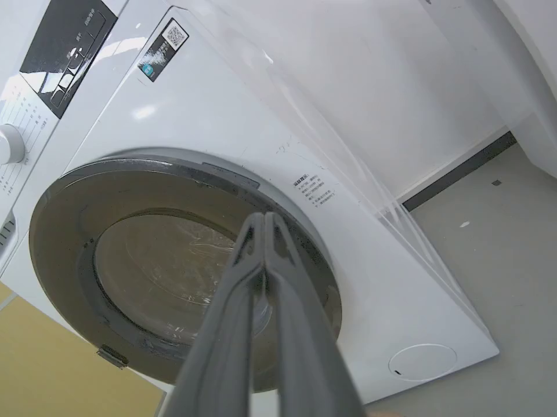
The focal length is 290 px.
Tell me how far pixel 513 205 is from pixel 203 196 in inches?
29.30

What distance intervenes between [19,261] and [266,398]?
21.66 inches

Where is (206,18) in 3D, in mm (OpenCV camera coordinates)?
(-84, -222, 322)

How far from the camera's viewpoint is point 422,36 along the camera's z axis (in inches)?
27.64

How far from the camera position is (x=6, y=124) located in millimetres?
357

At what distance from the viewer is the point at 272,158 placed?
0.341m

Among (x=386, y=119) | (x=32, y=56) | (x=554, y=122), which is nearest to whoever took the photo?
(x=32, y=56)

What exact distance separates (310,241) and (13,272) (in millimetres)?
562

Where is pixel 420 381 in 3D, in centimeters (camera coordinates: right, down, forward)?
(26.6, 32.5, 54.7)

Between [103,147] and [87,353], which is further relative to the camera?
[87,353]

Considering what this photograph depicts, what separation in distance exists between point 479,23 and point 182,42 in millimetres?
450

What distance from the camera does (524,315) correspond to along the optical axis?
534mm

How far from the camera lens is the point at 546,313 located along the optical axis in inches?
20.19

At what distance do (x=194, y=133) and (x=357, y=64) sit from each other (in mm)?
581

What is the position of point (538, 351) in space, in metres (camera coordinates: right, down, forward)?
(0.429, 0.237, 0.482)

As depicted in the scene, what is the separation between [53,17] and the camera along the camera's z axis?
11.32 inches

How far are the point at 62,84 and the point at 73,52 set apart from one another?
0.141 feet

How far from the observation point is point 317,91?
77.8cm

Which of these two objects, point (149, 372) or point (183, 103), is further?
point (149, 372)

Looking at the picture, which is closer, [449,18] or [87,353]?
[449,18]

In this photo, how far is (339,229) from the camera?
386 millimetres

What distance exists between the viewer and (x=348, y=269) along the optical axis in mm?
419

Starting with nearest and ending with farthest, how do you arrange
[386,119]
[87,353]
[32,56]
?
[32,56] → [386,119] → [87,353]
